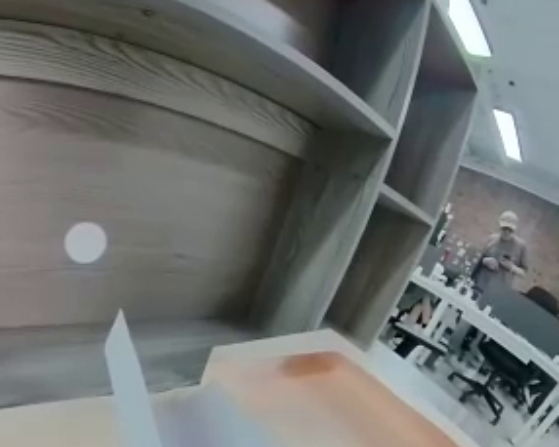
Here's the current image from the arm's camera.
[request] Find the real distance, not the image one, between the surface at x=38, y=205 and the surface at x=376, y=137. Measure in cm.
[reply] 41.0cm
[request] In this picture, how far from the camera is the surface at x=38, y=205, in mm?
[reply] 248mm
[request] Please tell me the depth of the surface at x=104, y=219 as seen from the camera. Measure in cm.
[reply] 30.5cm
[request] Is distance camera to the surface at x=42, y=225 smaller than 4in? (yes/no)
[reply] No
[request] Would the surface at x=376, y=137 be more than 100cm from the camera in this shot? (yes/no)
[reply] No
